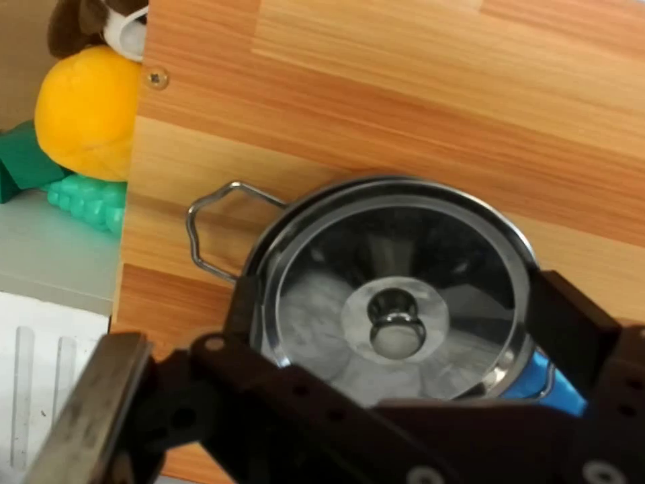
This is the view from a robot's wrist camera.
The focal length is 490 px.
Of pixel (240, 204) and the knobbed lid @ (320, 322), which lies nearer to the camera?
The knobbed lid @ (320, 322).
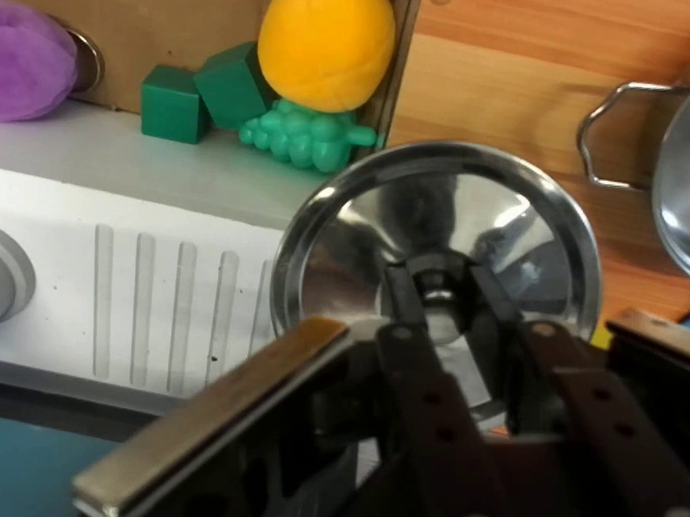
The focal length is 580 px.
Of the silvery round lid @ (355, 241) and pixel (392, 52), which lies nearer to the camera?
The silvery round lid @ (355, 241).
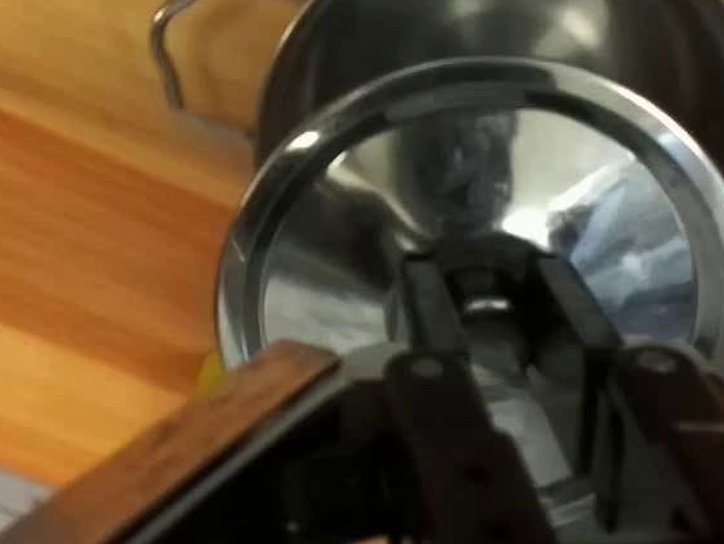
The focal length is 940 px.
Of the wooden table @ (57, 208) and pixel (591, 517), which lies nearer to the camera?
Pixel (591, 517).
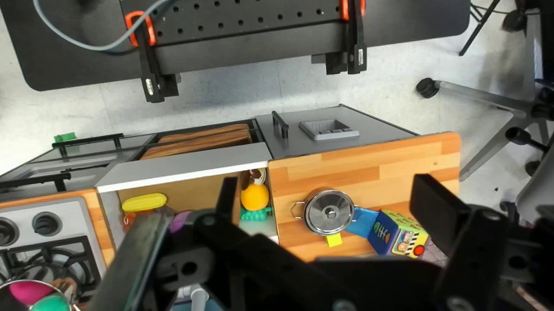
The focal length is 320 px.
Of pixel (60, 77) and the lid @ (329, 213), which lies nearer to the camera?
Pixel (60, 77).
